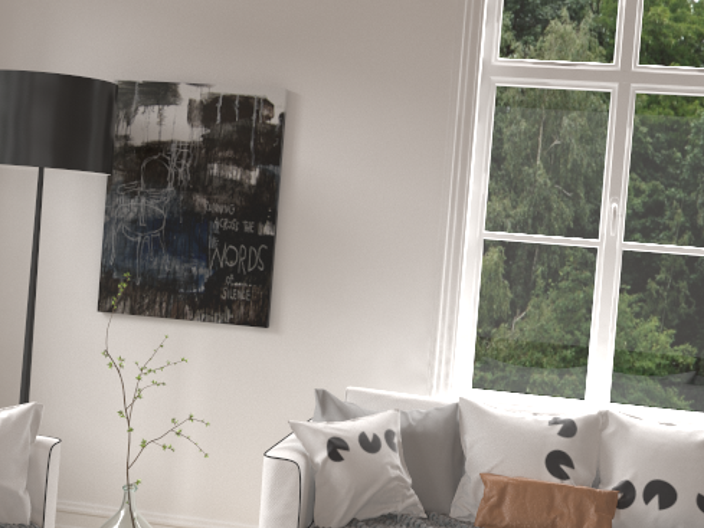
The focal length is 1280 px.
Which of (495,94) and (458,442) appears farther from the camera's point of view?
(495,94)

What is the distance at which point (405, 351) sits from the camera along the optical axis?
4782 millimetres

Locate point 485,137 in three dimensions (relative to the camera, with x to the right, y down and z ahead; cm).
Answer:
(51, -48, 490)

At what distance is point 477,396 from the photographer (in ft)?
16.2

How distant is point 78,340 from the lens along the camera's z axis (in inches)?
196

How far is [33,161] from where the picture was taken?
422 centimetres

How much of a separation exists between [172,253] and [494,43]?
57.7 inches

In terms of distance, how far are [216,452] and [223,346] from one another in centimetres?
41

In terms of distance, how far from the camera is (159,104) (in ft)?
16.0

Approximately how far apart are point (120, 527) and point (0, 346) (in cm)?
114

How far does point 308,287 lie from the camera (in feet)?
15.9

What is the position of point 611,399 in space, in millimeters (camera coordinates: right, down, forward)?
(967, 507, 4879)

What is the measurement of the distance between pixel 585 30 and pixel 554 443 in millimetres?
1691

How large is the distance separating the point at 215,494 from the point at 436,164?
59.7 inches

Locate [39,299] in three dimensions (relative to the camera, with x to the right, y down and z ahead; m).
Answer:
(-1.24, 0.14, 4.99)

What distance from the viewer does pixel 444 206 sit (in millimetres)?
4745

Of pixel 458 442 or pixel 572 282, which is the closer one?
pixel 458 442

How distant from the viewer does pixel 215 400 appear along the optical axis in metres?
4.89

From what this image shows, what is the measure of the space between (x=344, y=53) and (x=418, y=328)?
1.06 meters

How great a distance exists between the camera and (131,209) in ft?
16.1
